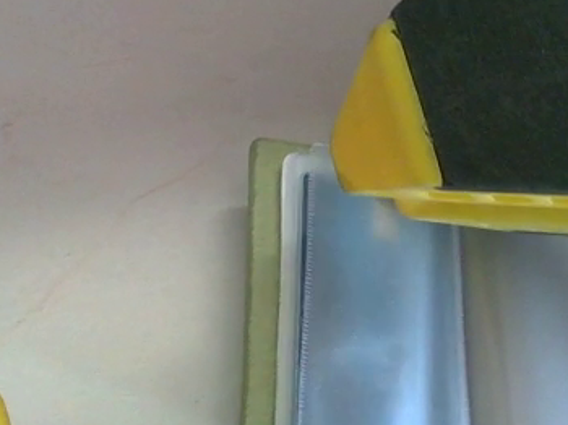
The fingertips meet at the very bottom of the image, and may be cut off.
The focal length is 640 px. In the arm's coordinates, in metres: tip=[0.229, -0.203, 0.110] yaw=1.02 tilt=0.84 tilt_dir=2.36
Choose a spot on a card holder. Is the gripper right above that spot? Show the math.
Card holder: pixel (424, 357)
Going straight down, the gripper lands at: (209, 420)
Offset right in the image ~ 0.059 m
Offset up in the image ~ 0.016 m
Image right, in the arm's axes = (cos(yaw), sin(yaw)) = (cos(1.02), sin(1.02)) = (0.523, 0.852)
Image up, in the arm's axes = (-sin(yaw), cos(yaw)) = (-0.852, 0.523)
Move = offset right * image right + offset up * image up = 0.059 * (0.523, 0.852) + 0.016 * (-0.852, 0.523) = (0.017, 0.059) m
New position = tip + move = (0.229, -0.203) + (0.017, 0.059) = (0.246, -0.144) m
Distance to move = sqrt(0.017**2 + 0.059**2) = 0.061 m
Lined up (within 0.02 m)? 0.061 >= 0.02, so no
